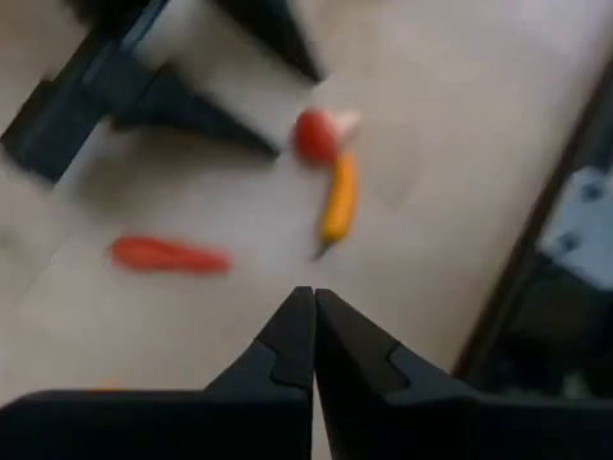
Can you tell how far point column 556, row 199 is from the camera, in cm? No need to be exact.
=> Somewhere near 23 centimetres.
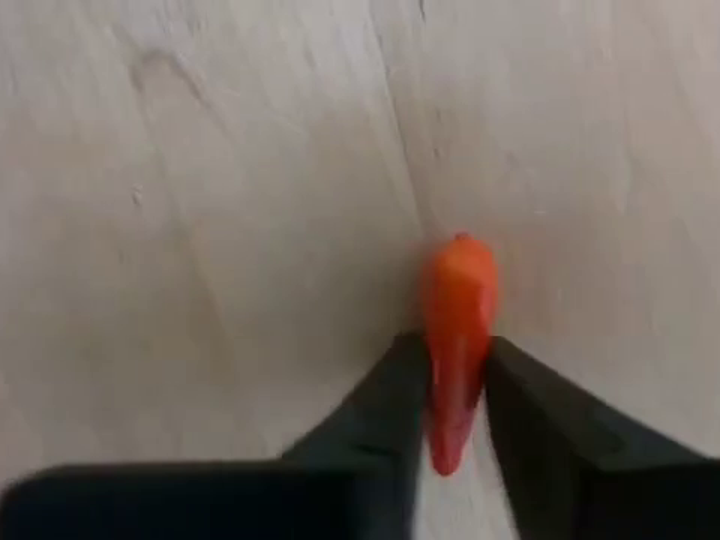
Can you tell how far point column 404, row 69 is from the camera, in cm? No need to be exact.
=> Somewhere near 9 centimetres.
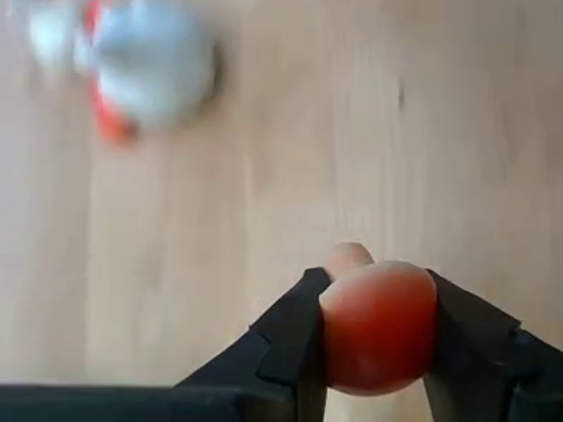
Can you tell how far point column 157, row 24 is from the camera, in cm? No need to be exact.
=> Somewhere near 22 centimetres.
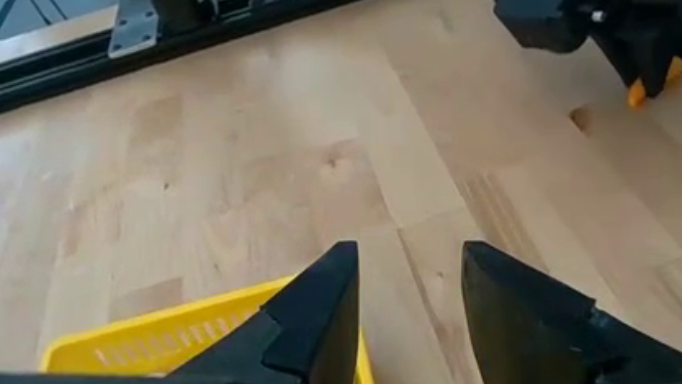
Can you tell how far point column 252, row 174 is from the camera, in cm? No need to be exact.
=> Somewhere near 40 centimetres.
